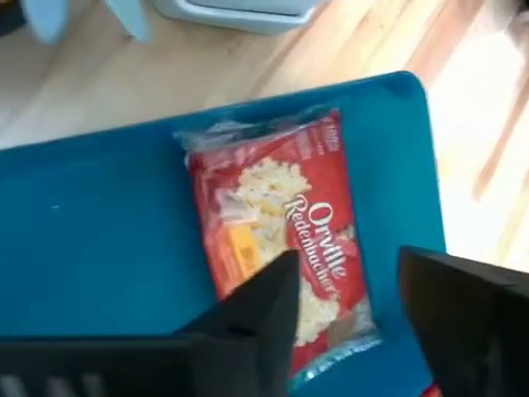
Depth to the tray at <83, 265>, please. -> 15.7 cm or so.
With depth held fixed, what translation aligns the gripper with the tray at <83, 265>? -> Needs 11.3 cm to the left and 2.4 cm down to point at the tray at <83, 265>.
